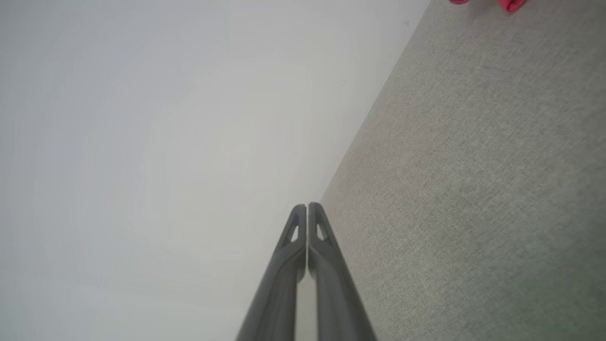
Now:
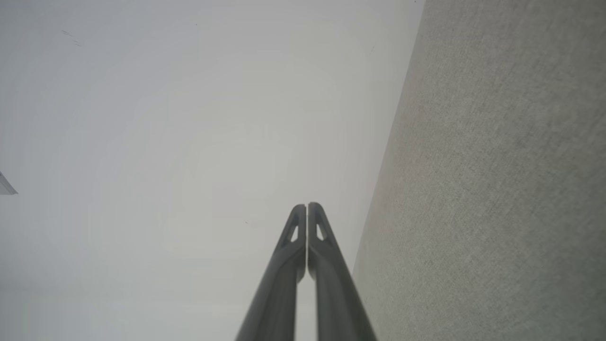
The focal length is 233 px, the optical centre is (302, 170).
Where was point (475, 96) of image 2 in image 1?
[415, 153]
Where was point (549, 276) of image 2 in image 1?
[437, 306]
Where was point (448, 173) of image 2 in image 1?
[381, 208]
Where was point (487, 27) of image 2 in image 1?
[437, 103]
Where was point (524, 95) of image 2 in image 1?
[449, 163]
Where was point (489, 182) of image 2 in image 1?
[410, 223]
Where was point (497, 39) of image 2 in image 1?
[441, 114]
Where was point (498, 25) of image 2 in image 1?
[444, 104]
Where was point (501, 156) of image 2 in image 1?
[423, 205]
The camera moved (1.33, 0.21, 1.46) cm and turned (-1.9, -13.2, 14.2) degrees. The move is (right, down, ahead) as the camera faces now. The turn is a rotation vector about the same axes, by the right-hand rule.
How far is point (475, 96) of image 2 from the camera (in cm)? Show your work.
In image 1: (415, 153)
Lens distortion: small
Corrected for the turn = (415, 153) rotated by (1.9, 13.2, -14.2) degrees = (481, 103)
Disparity in y = 103 - 96 = 7 px, too small to triangulate
Depth by eye ≈ 17.9 cm
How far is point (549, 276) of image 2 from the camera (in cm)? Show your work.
In image 1: (437, 306)
Lens distortion: too large to triangulate
Depth by eye ≈ 11.9 cm
